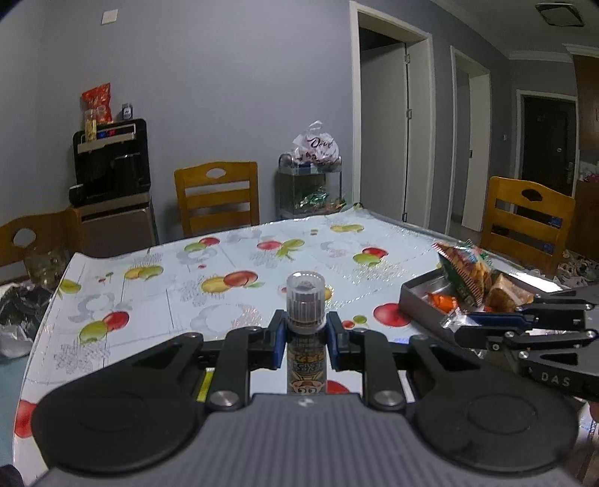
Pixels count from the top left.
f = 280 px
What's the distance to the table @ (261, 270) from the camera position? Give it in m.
0.511 meters

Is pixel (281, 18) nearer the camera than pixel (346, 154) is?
yes

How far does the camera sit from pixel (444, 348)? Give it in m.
0.082 meters

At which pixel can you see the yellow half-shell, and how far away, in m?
can't see any yellow half-shell

